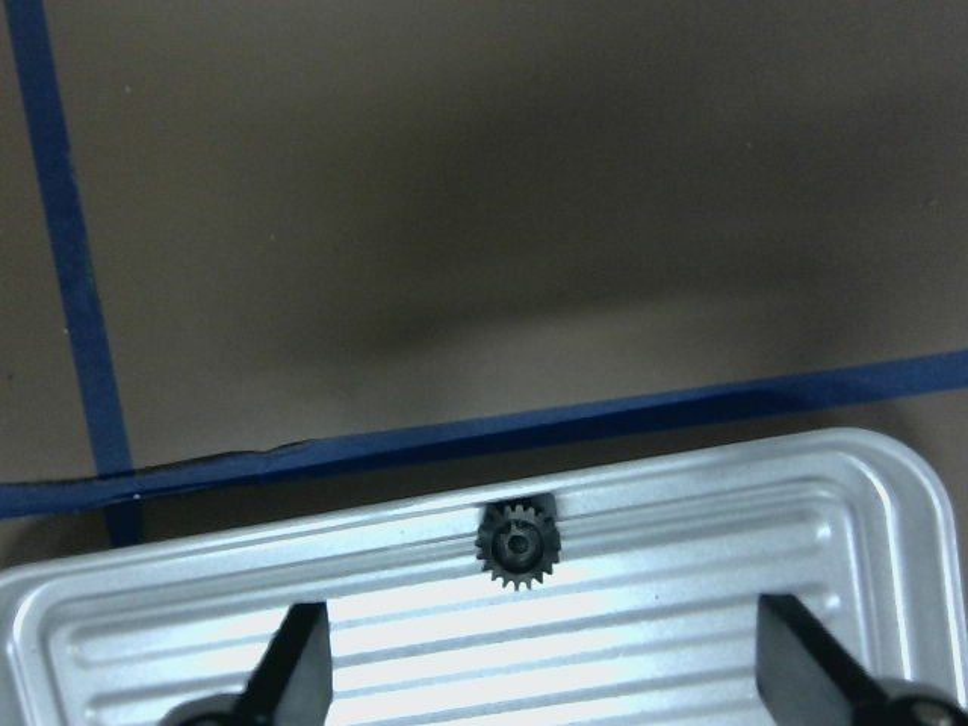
width across the small black bearing gear	2.1 cm
distance from camera to the small black bearing gear	17.7 cm
